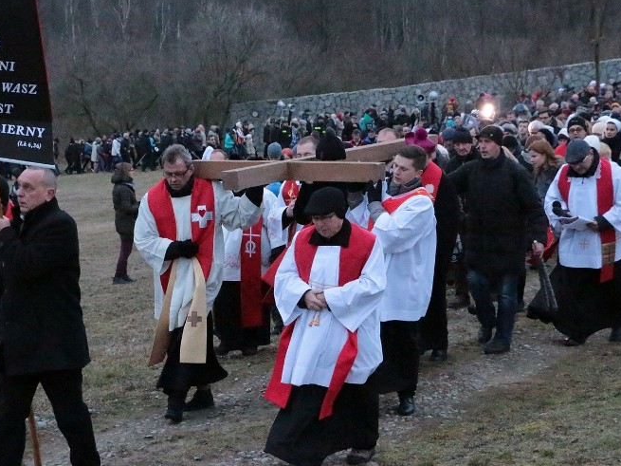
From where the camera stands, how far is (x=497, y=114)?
27791 millimetres

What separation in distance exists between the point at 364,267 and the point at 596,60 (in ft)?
54.5

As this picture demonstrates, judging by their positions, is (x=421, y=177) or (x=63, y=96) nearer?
(x=421, y=177)

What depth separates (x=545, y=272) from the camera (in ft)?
31.9

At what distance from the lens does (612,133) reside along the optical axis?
13357 mm

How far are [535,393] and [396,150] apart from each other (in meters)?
2.16

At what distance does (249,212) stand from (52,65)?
4404 centimetres

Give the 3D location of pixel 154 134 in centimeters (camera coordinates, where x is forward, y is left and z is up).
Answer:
(4451, 636, 401)

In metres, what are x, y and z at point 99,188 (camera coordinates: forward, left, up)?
(34.22, 6.62, 1.40)

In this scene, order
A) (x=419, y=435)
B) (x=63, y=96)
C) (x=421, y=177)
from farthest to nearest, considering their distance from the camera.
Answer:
(x=63, y=96)
(x=421, y=177)
(x=419, y=435)

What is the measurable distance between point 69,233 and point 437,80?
46576 mm

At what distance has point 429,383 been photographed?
8783mm

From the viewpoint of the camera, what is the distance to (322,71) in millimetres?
53212

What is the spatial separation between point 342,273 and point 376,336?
0.46 meters

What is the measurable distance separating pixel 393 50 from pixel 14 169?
86.3 ft

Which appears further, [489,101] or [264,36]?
[264,36]

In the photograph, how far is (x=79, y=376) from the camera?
628cm

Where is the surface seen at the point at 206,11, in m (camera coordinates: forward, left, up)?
(51.23, 4.87, 10.32)

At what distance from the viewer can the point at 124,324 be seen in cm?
1214

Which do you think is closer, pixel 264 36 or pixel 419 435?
pixel 419 435

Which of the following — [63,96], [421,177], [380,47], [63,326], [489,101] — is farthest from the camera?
[380,47]

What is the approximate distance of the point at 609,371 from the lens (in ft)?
29.1

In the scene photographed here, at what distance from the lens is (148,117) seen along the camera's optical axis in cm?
5002
